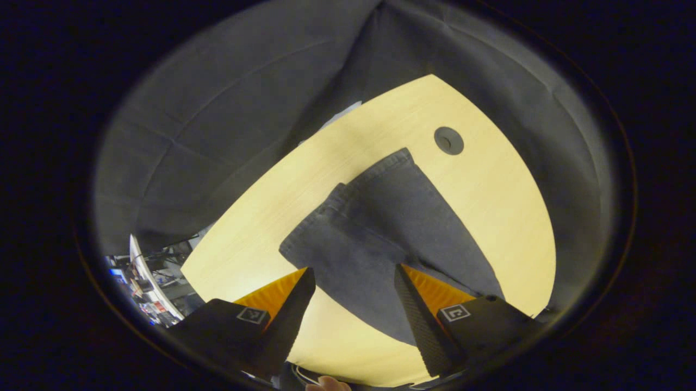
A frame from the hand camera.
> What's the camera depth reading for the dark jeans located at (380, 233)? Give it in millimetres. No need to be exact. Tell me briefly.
Somewhere near 239 mm.
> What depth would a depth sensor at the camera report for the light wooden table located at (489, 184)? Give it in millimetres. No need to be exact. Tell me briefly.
Maybe 230 mm.
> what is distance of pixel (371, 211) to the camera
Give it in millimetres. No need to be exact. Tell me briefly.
Roughly 242 mm from the viewpoint.
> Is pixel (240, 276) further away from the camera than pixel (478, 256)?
yes
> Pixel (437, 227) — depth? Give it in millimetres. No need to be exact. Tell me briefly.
Depth: 230 mm.
